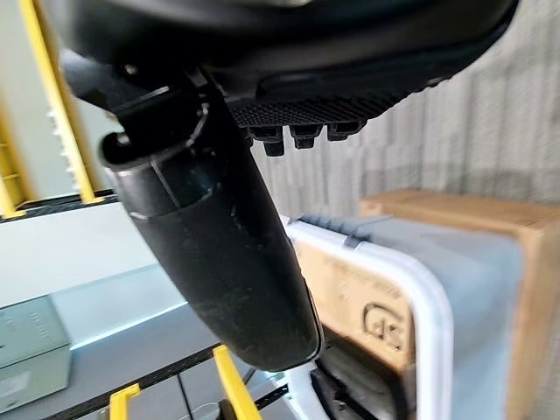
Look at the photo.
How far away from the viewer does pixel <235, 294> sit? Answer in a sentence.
I'd estimate 6.4 cm.
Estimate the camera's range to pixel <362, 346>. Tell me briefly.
Roughly 46.1 cm from the viewpoint.
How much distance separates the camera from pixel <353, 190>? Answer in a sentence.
That's 96.1 cm.
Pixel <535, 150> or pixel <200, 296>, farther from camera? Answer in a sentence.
Pixel <535, 150> is further.
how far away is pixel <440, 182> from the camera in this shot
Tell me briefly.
About 68.1 cm.
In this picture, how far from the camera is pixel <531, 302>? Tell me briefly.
About 39.5 cm.
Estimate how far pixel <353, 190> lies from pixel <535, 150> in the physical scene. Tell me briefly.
50.6 cm
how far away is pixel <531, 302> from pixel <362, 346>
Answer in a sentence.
It comes to 26.2 cm.
